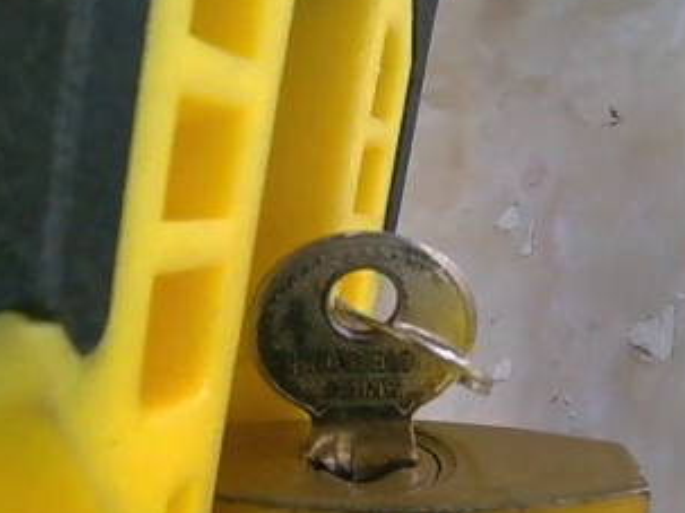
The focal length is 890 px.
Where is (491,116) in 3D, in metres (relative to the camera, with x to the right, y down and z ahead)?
(0.048, -0.045, 0.286)

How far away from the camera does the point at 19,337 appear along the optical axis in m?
0.040

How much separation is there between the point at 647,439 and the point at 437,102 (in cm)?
13.2

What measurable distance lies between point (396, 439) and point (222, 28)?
0.136 feet

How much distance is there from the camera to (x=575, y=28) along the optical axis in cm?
28.5

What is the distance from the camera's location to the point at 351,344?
0.265 feet

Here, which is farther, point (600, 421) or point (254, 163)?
point (600, 421)

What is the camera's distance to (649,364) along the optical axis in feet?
0.756

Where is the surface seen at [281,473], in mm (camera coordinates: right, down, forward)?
(-5, 19, 77)

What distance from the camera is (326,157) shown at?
8.8 centimetres

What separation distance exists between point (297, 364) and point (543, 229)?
0.191 metres

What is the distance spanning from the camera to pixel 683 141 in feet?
0.826

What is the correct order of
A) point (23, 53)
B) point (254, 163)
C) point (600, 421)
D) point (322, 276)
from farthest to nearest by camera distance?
point (600, 421), point (322, 276), point (254, 163), point (23, 53)

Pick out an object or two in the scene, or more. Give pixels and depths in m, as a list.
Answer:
- key (356, 344): 0.081 m

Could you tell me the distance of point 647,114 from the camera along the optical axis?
261 millimetres

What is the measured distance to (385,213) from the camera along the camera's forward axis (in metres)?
0.108

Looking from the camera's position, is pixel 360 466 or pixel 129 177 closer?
pixel 129 177
